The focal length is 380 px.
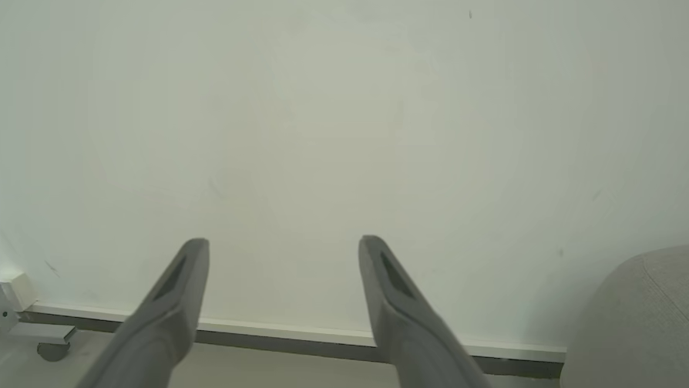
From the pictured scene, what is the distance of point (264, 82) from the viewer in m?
0.546

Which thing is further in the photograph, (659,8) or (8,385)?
(8,385)

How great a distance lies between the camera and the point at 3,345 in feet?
2.195

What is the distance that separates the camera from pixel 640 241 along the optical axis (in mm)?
545

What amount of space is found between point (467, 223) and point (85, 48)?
628 millimetres

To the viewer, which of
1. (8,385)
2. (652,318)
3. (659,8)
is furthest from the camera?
(8,385)

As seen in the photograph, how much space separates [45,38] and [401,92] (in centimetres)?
55.0

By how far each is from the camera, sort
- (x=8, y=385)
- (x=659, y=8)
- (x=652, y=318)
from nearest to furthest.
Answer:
(x=652, y=318) → (x=659, y=8) → (x=8, y=385)

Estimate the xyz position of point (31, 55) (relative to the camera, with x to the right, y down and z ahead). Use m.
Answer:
(-0.502, -0.226, 0.574)

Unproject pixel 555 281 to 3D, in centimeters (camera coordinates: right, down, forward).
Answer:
(30.5, 12.8, 57.9)

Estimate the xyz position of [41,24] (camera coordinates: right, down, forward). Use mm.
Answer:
(-465, -264, 555)

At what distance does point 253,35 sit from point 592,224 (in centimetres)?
52.2

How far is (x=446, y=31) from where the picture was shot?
1.639 feet

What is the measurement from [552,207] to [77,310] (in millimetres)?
906

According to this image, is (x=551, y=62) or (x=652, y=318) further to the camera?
(x=551, y=62)

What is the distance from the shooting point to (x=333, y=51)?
52.2cm

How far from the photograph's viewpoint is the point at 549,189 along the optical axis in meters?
0.541

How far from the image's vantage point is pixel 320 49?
0.523 metres

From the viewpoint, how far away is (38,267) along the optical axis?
2.382 feet

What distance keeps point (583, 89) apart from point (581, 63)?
30 millimetres

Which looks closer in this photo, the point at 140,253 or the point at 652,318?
the point at 652,318

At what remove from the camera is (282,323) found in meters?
0.678

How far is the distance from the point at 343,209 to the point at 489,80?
0.830 ft
